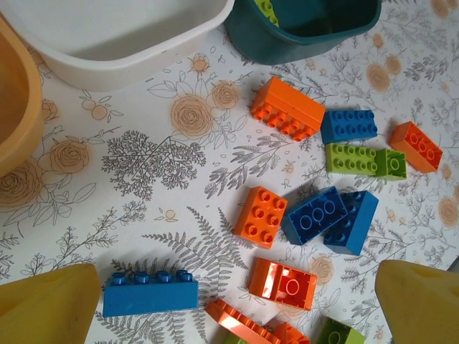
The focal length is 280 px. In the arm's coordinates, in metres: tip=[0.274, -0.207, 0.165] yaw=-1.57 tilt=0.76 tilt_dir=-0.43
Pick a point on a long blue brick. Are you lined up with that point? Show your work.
Long blue brick: at (149, 292)
Going straight down, the gripper lands at: (168, 252)
Offset right in the image ≈ -0.017 m
Offset up in the image ≈ -0.025 m
Image right, in the arm's axes = (cos(yaw), sin(yaw)) = (cos(-1.57), sin(-1.57)) = (0.001, -1.000)
Image up, in the arm's axes = (-sin(yaw), cos(yaw)) = (1.000, 0.001)
Move = offset right × image right + offset up × image up = -0.017 × (0.001, -1.000) + (-0.025) × (1.000, 0.001) = (-0.025, 0.017) m
Target = tip + move = (0.274, -0.207) + (-0.025, 0.017) = (0.249, -0.190) m
Length of the move = √((-0.025)² + 0.017²) = 0.030 m
Lined up (within 0.02 m)? 0.030 ≥ 0.02, so no
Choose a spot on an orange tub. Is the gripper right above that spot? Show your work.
Orange tub: at (11, 107)
Going straight down, the gripper lands at: (168, 252)
Offset right in the image ≈ -0.120 m
Offset up in the image ≈ 0.105 m
Image right, in the arm's axes = (cos(yaw), sin(yaw)) = (cos(-1.57), sin(-1.57)) = (0.001, -1.000)
Image up, in the arm's axes = (-sin(yaw), cos(yaw)) = (1.000, 0.001)
Move = offset right × image right + offset up × image up = -0.120 × (0.001, -1.000) + 0.105 × (1.000, 0.001) = (0.105, 0.120) m
Target = tip + move = (0.274, -0.207) + (0.105, 0.120) = (0.379, -0.087) m
Length of the move = √(0.105² + 0.120²) = 0.159 m
Lined up (within 0.02 m)? 0.159 ≥ 0.02, so no
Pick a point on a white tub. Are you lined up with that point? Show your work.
White tub: at (107, 54)
Going straight down, the gripper lands at: (168, 252)
Offset right in the image ≈ -0.060 m
Offset up in the image ≈ 0.164 m
Image right, in the arm's axes = (cos(yaw), sin(yaw)) = (cos(-1.57), sin(-1.57)) = (0.001, -1.000)
Image up, in the arm's axes = (-sin(yaw), cos(yaw)) = (1.000, 0.001)
Move = offset right × image right + offset up × image up = -0.060 × (0.001, -1.000) + 0.164 × (1.000, 0.001) = (0.164, 0.060) m
Target = tip + move = (0.274, -0.207) + (0.164, 0.060) = (0.438, -0.147) m
Length of the move = √(0.164² + 0.060²) = 0.175 m
Lined up (within 0.02 m)? 0.175 ≥ 0.02, so no
